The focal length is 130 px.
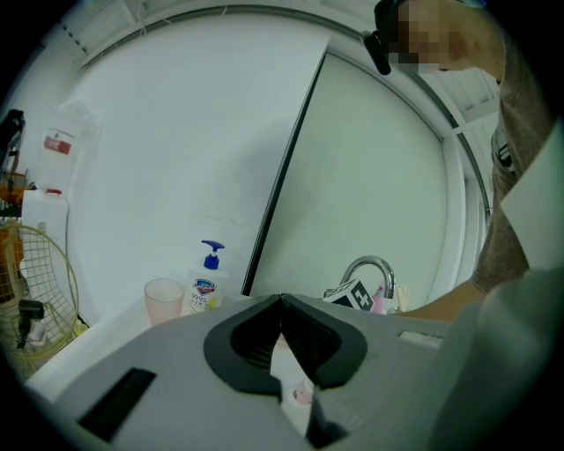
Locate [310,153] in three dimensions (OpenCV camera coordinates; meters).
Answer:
(0.126, -0.314, 0.535)

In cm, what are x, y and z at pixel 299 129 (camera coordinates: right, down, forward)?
(7.9, -43.5, 52.7)

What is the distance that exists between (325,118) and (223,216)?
26.55 inches

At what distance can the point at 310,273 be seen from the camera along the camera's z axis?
1.764 feet

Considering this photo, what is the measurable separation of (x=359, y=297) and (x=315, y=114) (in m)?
0.765

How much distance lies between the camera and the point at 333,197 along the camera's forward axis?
0.552 metres

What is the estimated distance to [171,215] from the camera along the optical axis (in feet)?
1.042

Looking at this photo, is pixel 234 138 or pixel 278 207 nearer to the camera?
pixel 234 138

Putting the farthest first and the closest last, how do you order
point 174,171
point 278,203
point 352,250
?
point 352,250 > point 278,203 > point 174,171

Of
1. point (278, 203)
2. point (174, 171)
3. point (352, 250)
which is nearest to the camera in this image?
point (174, 171)

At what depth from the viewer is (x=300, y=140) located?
526 mm

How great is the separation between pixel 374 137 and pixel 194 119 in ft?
2.935

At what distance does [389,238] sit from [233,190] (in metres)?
0.795

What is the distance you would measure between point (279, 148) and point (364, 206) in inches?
18.90

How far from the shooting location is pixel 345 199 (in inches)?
22.17

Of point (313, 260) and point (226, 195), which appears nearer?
point (226, 195)

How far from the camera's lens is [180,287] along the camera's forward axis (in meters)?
0.226

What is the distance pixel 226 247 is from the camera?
13.92 inches

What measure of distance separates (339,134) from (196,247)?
775mm

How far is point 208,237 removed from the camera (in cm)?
33.5

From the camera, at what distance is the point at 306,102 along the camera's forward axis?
533 mm

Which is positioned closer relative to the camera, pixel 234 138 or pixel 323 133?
pixel 234 138

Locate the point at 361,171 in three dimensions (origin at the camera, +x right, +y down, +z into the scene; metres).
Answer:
(0.399, -0.270, 0.580)
